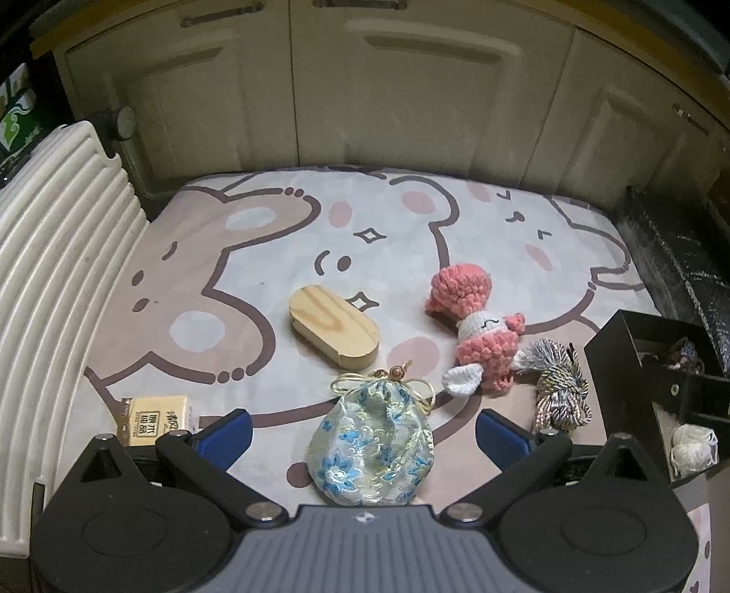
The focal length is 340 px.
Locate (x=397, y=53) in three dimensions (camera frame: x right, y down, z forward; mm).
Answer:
(39, -339, 308)

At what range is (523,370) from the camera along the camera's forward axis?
0.928 ft

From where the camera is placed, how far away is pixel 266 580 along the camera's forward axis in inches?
1.65

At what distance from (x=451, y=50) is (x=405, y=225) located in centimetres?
24.2

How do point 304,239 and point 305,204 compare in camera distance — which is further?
point 305,204

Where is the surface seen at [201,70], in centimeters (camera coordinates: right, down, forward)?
(-21.2, -34.4, 30.6)

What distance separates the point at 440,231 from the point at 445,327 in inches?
5.42

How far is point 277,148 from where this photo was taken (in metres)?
0.432

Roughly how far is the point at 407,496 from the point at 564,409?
145mm

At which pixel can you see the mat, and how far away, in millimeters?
(183, 256), 363 millimeters

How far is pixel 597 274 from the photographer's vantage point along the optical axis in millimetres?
385

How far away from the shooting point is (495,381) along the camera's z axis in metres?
0.273

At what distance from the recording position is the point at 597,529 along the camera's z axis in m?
0.046

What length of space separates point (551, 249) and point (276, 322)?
359mm

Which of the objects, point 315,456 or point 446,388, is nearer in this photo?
point 315,456

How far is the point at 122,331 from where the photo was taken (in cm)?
30.9

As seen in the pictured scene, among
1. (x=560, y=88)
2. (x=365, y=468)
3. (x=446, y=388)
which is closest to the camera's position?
(x=365, y=468)

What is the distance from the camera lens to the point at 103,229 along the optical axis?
311 mm

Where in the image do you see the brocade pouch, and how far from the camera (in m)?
(372, 449), 0.231 m
